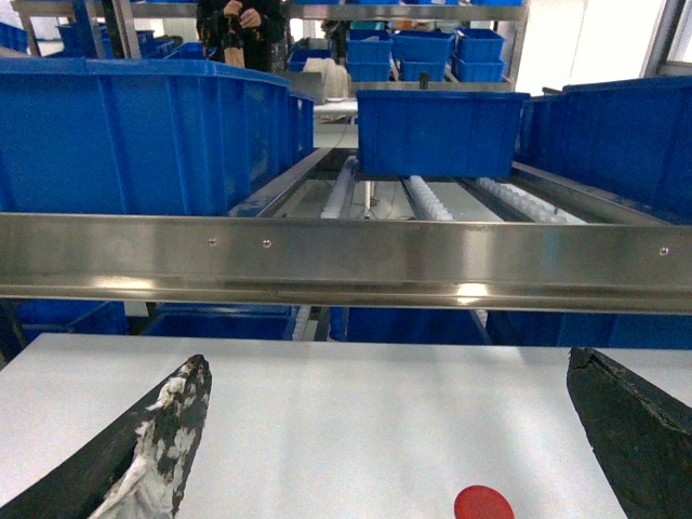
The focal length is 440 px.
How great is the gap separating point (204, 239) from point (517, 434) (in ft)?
1.214

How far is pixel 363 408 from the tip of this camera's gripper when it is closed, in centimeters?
37.9

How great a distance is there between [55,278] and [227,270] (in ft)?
0.627

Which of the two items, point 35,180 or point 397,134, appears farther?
point 397,134

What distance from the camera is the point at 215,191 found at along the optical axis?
46.2cm

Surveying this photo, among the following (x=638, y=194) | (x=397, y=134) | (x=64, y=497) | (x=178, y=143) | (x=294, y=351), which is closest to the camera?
(x=64, y=497)

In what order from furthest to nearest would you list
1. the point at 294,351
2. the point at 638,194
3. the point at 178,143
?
the point at 638,194
the point at 294,351
the point at 178,143

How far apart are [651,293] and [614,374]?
1.554 ft

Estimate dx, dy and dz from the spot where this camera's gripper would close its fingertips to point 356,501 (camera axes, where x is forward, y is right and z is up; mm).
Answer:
(267, -10, -175)

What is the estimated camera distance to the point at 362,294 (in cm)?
47.7

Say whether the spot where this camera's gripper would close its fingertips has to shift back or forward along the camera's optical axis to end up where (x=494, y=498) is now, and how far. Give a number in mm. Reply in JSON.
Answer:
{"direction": "forward", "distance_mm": 191}

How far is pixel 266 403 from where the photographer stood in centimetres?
46.0

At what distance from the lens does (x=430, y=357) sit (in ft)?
1.732

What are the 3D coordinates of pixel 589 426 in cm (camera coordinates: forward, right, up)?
(9.5, 5.1, -3.5)

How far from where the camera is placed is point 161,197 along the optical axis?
0.454 meters

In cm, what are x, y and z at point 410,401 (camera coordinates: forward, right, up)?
(46.6, 5.6, -14.3)

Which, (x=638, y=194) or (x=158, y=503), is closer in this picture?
(x=158, y=503)

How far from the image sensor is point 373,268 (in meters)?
0.467

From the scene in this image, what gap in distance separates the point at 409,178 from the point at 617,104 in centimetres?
39.6

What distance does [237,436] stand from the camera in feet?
1.392

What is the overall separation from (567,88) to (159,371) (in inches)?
33.38

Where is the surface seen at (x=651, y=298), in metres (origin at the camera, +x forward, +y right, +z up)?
(0.480, 0.323, -0.035)

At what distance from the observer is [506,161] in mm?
927

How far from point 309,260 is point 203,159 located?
14.6 cm

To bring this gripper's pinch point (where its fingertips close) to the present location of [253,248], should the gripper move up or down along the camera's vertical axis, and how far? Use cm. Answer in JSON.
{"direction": "up", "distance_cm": 4.3}

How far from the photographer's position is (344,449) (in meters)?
0.414

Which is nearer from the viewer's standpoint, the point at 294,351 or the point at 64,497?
the point at 64,497
